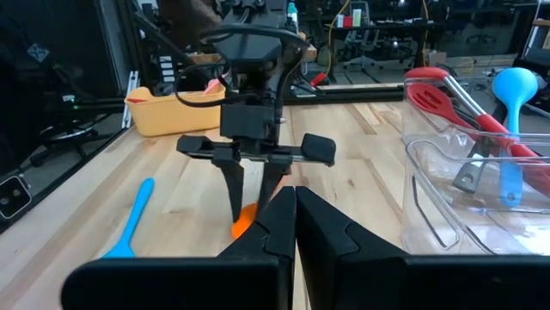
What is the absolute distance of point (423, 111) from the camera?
45.6cm

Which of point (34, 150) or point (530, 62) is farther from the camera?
point (530, 62)

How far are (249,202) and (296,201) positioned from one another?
0.952 ft

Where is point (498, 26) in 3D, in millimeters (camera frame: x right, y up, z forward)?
(3054, 1748, 3742)

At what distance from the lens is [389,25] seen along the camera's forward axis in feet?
11.609

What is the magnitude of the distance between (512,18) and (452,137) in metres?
4.837

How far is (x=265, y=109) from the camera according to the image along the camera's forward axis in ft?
0.885

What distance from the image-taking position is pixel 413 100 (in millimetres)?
476

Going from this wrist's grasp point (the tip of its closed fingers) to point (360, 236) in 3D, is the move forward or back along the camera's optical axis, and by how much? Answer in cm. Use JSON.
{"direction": "back", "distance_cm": 4.2}

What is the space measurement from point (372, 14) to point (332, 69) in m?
0.842

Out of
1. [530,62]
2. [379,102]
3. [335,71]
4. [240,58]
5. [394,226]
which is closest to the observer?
[240,58]

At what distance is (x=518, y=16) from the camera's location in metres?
3.685

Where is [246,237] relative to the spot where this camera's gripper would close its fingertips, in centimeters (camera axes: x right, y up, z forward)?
(-1.7, -0.1, -4.3)

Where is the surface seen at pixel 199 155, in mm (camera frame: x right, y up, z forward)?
(-88, 0, 331)

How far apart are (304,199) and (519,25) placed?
521.0 cm

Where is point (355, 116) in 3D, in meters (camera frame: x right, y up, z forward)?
(0.189, 0.090, 0.647)

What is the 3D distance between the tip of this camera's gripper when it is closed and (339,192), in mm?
290

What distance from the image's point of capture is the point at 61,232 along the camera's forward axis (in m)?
0.339

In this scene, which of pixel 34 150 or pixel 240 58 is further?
pixel 34 150

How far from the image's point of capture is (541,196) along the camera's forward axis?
0.297 m

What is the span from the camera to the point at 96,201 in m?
0.390

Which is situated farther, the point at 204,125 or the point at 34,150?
the point at 34,150

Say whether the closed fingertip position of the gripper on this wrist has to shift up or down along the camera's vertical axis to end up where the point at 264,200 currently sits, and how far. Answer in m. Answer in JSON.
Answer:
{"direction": "down", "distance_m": 0.034}

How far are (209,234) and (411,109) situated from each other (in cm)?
39.3

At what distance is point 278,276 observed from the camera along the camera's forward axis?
0.112 ft

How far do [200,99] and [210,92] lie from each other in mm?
68

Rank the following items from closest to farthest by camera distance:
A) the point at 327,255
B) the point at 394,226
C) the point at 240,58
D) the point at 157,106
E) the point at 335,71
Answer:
the point at 327,255, the point at 240,58, the point at 394,226, the point at 157,106, the point at 335,71
